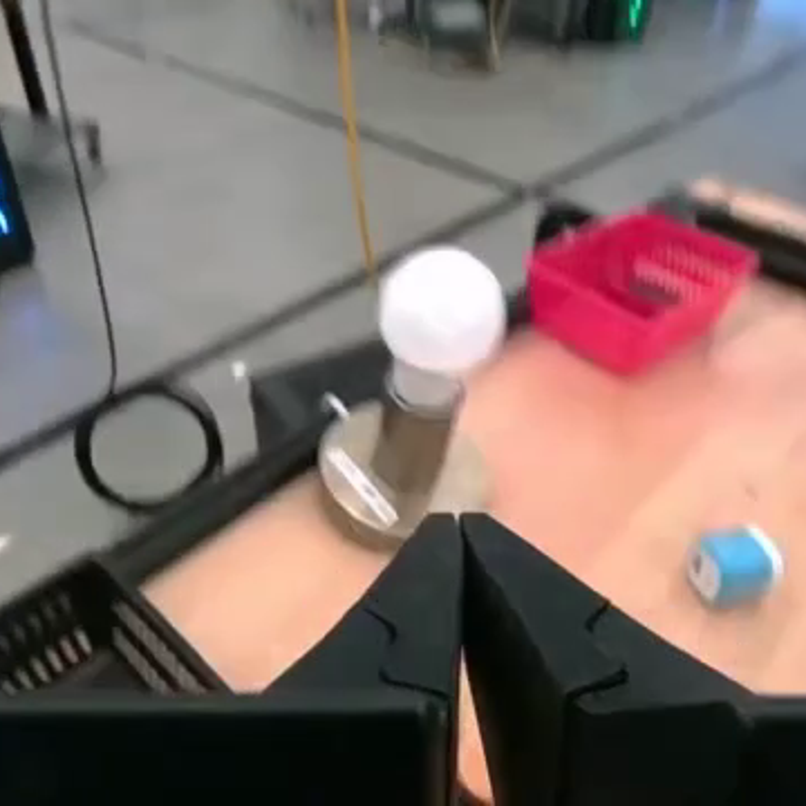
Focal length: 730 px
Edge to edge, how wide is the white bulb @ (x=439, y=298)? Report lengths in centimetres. 5.6 cm
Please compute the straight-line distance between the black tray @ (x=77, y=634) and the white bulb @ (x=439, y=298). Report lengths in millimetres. 220 mm
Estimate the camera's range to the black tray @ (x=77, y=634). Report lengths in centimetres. 32.4 cm
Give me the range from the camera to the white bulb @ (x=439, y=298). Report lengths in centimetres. 31.3 cm
